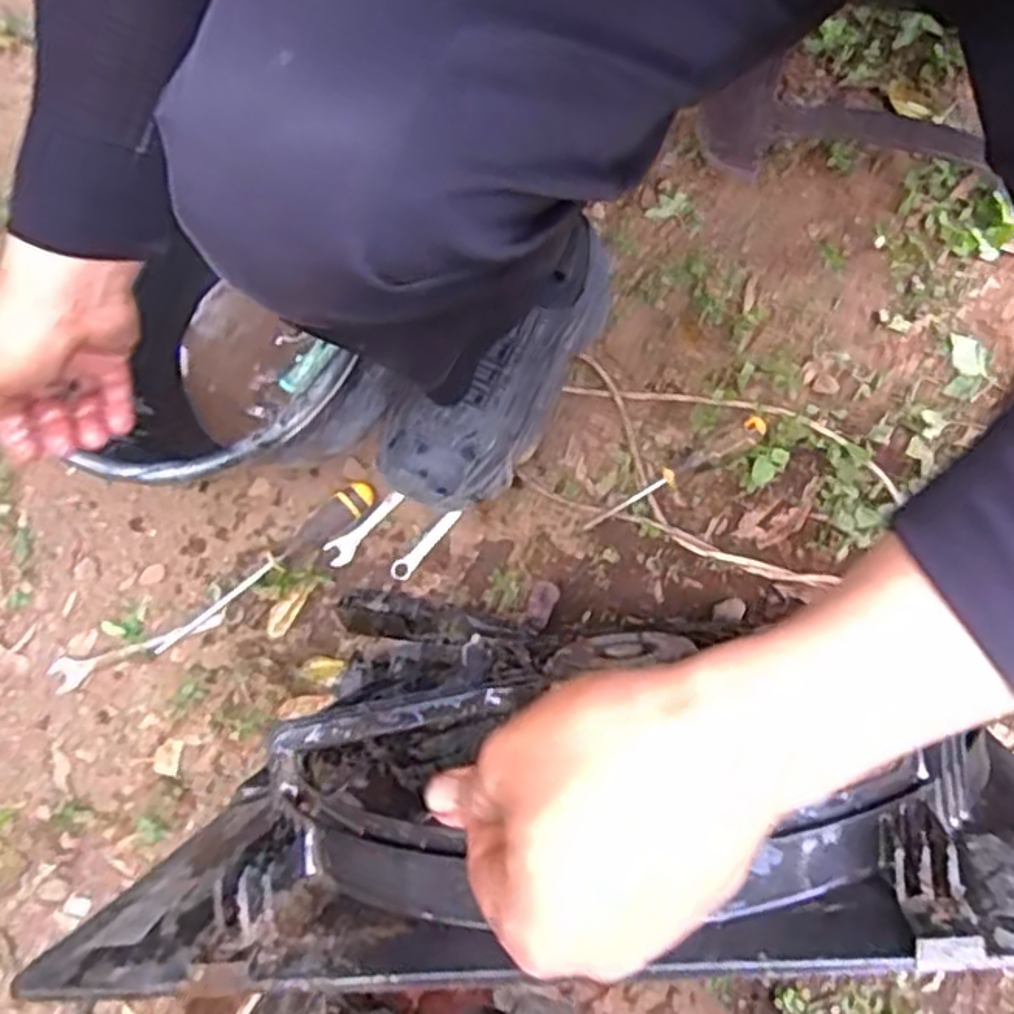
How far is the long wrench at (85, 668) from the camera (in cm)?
79.2
